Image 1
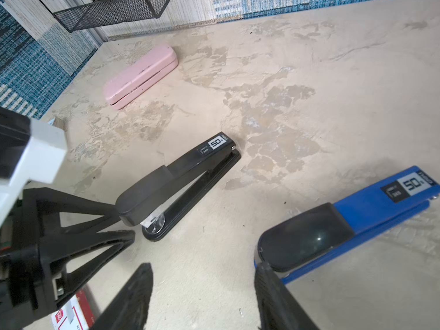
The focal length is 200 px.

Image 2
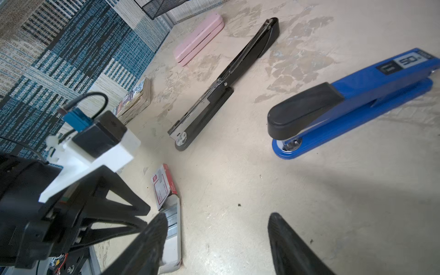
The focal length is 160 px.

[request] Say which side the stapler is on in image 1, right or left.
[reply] left
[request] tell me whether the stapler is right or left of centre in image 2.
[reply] right
